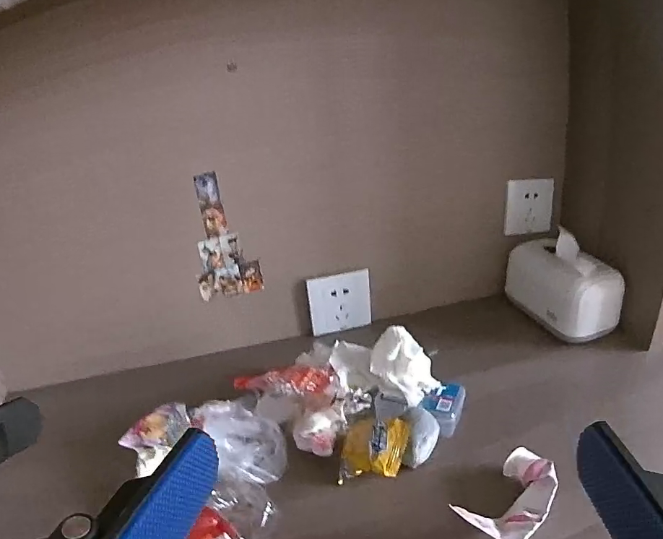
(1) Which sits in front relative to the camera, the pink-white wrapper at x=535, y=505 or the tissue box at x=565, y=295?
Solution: the pink-white wrapper
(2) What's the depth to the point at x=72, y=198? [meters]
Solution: 0.481 meters
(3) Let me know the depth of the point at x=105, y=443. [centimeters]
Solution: 44.2 centimeters
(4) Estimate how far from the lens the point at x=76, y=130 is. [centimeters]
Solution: 45.3 centimeters
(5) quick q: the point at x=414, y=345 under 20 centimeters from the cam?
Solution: no
